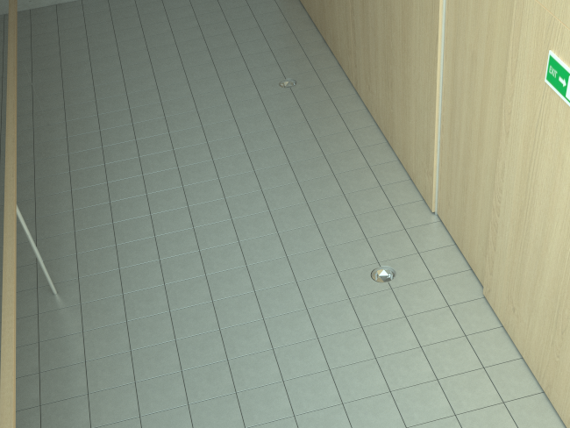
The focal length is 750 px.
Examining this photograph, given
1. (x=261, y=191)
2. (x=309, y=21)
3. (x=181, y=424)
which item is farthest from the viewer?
(x=309, y=21)

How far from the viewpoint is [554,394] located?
4.38 meters

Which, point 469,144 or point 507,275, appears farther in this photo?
point 469,144

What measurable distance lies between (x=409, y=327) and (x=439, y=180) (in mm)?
1346

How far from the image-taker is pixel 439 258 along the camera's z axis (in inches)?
226

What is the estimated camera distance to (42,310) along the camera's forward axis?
5.78 metres

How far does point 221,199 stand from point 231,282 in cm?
113

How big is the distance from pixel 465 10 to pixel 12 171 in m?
3.24

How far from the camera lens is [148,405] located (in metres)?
4.85

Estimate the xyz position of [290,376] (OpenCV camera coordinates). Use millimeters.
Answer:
(31, 1054, 4911)

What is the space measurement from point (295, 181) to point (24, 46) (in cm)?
453

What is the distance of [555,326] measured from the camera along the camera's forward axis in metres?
4.25

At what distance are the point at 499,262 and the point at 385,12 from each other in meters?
2.51

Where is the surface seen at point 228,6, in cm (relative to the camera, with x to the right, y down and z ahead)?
(-65, -235, 1008)

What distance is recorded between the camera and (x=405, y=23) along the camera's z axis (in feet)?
20.1

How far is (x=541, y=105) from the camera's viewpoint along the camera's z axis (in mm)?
4102

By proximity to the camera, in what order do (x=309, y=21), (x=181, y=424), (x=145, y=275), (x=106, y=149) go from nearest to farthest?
1. (x=181, y=424)
2. (x=145, y=275)
3. (x=106, y=149)
4. (x=309, y=21)

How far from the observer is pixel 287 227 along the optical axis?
6.30 metres

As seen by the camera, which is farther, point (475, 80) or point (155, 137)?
point (155, 137)

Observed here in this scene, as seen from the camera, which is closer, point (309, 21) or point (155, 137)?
point (155, 137)

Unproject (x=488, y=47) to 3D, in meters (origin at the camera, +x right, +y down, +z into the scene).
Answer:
(1.19, -0.93, 4.74)

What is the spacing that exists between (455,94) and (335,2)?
3.11m

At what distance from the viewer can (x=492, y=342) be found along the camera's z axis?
16.3 feet
